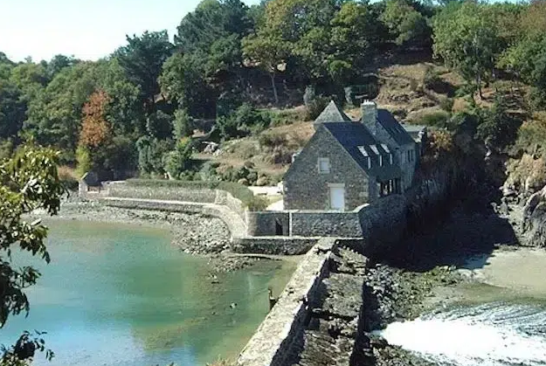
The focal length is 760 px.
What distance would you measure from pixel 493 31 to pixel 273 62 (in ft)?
65.5

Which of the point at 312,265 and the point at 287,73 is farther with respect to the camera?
the point at 287,73

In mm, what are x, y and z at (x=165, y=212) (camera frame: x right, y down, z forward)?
(-7424, 2051, 52289)

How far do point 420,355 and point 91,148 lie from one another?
50.1 m

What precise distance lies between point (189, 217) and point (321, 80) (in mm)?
24824

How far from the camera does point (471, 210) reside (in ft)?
145

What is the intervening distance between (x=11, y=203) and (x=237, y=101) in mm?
62615

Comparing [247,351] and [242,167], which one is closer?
[247,351]

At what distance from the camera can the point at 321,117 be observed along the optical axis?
43.3 meters

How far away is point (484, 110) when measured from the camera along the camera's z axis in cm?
5203

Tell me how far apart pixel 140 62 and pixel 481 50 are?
31.8 metres

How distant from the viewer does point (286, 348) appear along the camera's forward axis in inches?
744

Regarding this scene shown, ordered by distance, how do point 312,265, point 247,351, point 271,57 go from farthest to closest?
point 271,57
point 312,265
point 247,351

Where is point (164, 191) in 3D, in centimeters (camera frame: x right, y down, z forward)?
(-777, 63, 5432)

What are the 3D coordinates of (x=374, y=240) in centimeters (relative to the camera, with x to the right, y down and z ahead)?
(461, 263, 3463)

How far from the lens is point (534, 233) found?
36.9 m

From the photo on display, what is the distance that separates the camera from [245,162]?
2234 inches

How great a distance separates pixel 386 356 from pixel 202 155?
42603 mm

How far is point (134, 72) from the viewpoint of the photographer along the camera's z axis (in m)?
72.1

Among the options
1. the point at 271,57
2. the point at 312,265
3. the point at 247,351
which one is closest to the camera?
the point at 247,351

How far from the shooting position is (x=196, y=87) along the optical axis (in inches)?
2744

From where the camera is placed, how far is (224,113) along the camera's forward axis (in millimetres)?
68154
